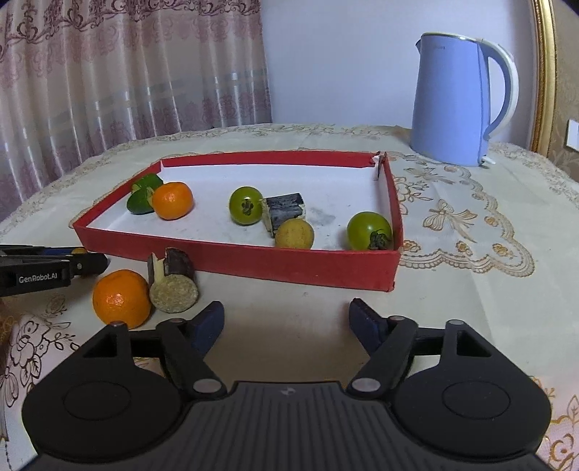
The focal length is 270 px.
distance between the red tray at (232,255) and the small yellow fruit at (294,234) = 4.8 cm.
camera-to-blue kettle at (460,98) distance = 32.4 cm.
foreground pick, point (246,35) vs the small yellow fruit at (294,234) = The small yellow fruit at (294,234).
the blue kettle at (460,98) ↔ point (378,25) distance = 76.5 cm.
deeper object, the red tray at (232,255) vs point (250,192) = Point (250,192).
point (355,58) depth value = 91.3 cm.
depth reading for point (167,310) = 16.1 cm.
